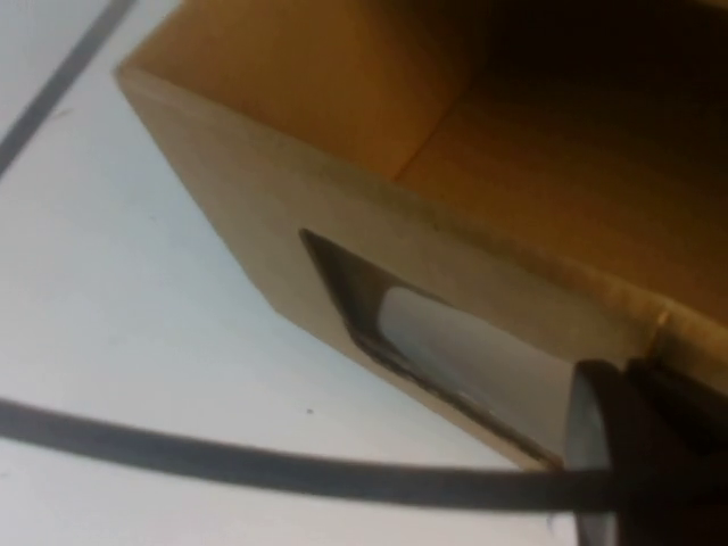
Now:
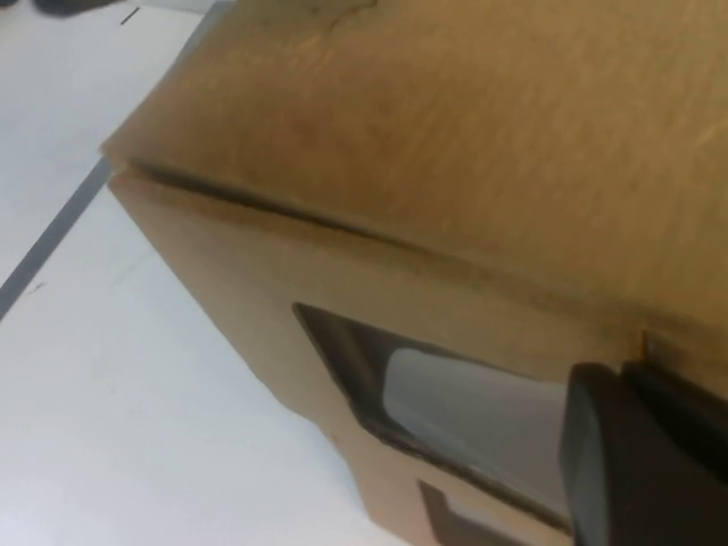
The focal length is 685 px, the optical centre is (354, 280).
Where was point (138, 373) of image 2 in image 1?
[184, 208]
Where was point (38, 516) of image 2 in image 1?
[90, 330]
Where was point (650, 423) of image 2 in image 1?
on the gripper
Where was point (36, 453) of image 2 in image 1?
[85, 274]
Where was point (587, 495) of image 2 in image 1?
on the gripper
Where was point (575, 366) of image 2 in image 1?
on the gripper
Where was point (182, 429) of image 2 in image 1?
[230, 261]
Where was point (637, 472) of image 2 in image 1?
on the gripper
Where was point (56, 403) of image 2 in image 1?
[102, 230]
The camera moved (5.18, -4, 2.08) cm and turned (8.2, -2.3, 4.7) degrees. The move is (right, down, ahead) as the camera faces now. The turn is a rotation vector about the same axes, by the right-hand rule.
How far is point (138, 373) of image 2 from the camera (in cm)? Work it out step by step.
In image 1: (184, 208)
Lens distortion: small
With the camera's turn undone = (184, 208) rotated by (-8.2, 2.3, -4.7) degrees = (212, 319)
Disparity in x = 212 − 138 = 74 px
Pixels from centre = 212 − 354 = -142 px
Depth = (focal length × move right − pixels from centre × move ahead) / disparity = (685 × 5.18 − (-142) × 2.08) / 74 = (3548.3 − (-295.36)) / 74 = 3843.66 / 74 = 51.9 cm
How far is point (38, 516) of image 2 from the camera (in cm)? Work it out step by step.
In image 1: (90, 330)
Lens distortion: small
With the camera's turn undone = (90, 330) rotated by (-8.2, 2.3, -4.7) degrees = (124, 449)
Disparity in x = 124 − 38 = 86 px
Pixels from centre = 124 − 354 = -230 px
Depth = (focal length × move right − pixels from centre × move ahead) / disparity = (685 × 5.18 − (-230) × 2.08) / 86 = (3548.3 − (-478.4)) / 86 = 4026.7 / 86 = 46.8 cm
